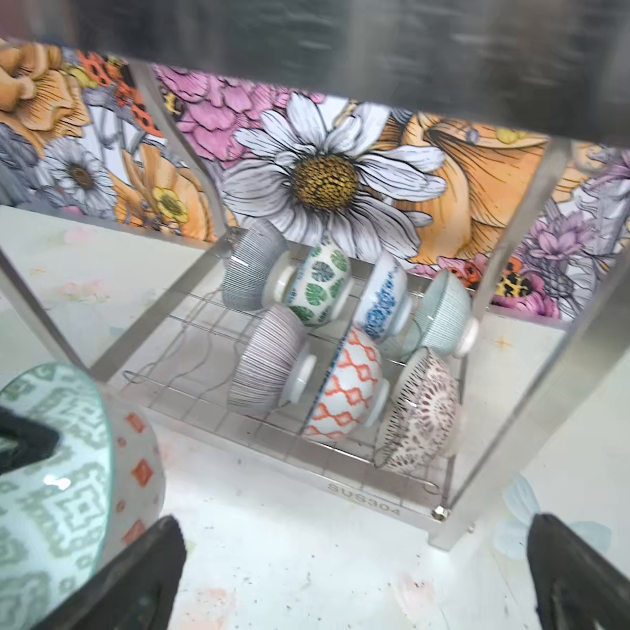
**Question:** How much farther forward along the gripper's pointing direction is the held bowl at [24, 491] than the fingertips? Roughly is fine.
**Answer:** 8 cm

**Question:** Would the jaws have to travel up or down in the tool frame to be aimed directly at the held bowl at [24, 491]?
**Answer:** down

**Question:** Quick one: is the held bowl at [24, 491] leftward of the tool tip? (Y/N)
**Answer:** Y

